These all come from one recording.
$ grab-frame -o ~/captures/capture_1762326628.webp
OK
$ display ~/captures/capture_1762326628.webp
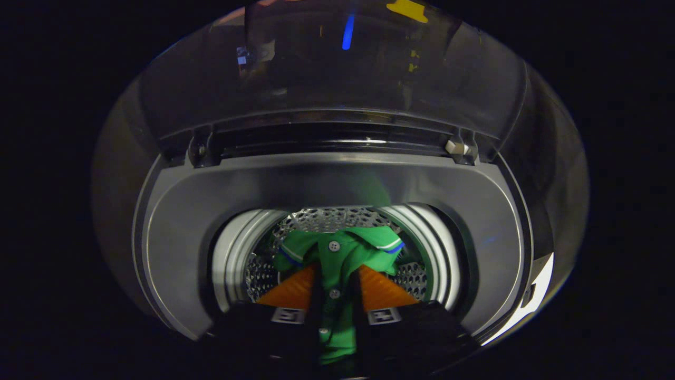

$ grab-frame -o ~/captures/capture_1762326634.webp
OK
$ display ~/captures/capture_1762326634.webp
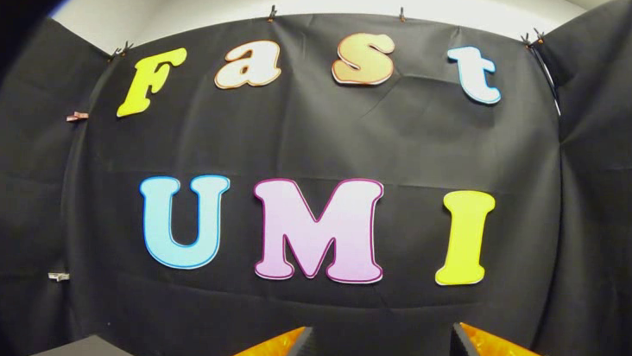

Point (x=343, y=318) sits 69.4 cm from the camera.
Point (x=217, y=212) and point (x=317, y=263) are 33.1 cm apart.
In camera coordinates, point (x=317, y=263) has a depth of 73.0 cm.
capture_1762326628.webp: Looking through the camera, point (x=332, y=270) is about 12.5 cm away.
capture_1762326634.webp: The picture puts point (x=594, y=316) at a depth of 39.8 cm.
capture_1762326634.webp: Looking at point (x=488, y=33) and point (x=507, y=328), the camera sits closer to point (x=507, y=328).
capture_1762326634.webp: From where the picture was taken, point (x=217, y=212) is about 78.1 cm away.
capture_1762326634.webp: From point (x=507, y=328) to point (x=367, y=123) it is 85.8 cm.
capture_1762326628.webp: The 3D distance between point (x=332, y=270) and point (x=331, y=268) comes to 0.2 cm.
